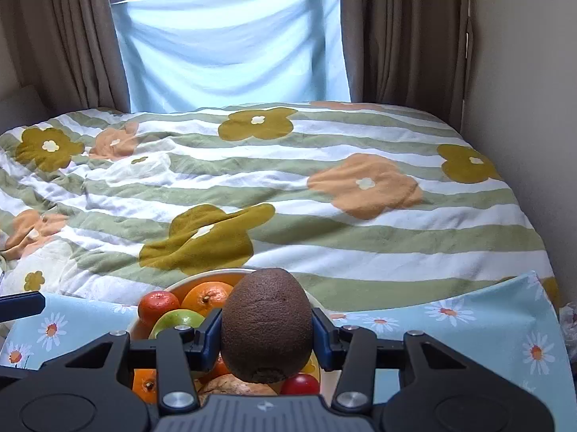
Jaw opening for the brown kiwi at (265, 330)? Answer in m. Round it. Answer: Roughly 0.04 m.
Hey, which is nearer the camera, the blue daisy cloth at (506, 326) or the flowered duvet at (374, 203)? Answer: The blue daisy cloth, it seems.
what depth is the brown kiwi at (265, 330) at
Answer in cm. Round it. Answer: 11 cm, roughly.
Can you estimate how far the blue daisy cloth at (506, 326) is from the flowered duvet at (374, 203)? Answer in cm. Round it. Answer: It comes to 45 cm.
